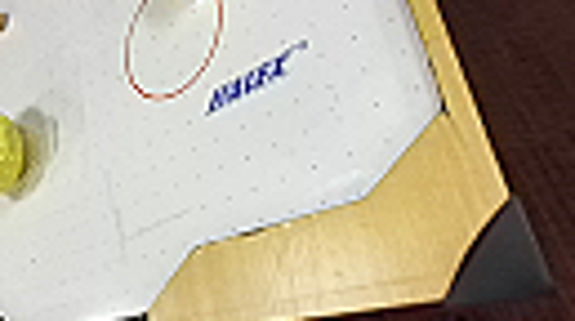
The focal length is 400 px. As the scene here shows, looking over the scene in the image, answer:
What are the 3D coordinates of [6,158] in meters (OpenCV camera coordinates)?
(-0.308, -0.003, 0.420)

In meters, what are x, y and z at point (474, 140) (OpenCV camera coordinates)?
(0.100, -0.011, 0.226)

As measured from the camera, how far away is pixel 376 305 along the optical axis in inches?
9.47

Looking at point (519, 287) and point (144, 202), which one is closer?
point (519, 287)

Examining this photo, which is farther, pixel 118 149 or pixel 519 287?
pixel 118 149

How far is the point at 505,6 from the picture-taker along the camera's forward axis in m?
0.950

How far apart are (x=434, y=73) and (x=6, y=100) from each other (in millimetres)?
545

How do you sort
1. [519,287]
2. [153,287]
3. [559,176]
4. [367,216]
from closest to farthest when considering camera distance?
1. [519,287]
2. [367,216]
3. [153,287]
4. [559,176]

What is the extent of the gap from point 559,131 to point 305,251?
81.1 centimetres

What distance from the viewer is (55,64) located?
1.557 ft

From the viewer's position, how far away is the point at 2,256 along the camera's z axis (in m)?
0.467

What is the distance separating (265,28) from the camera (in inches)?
12.57

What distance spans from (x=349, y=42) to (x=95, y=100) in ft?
0.934

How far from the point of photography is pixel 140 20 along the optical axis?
40.3 cm

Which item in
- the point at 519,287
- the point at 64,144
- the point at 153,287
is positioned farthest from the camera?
the point at 64,144

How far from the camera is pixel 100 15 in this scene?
0.441 m

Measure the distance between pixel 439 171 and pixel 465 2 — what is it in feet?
3.004

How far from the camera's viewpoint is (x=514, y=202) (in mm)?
209

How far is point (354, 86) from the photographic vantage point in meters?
0.272

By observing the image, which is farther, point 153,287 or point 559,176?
point 559,176

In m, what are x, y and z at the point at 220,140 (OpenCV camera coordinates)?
(-0.054, -0.016, 0.322)

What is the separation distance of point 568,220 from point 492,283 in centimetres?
77.3

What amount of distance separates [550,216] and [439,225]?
767mm
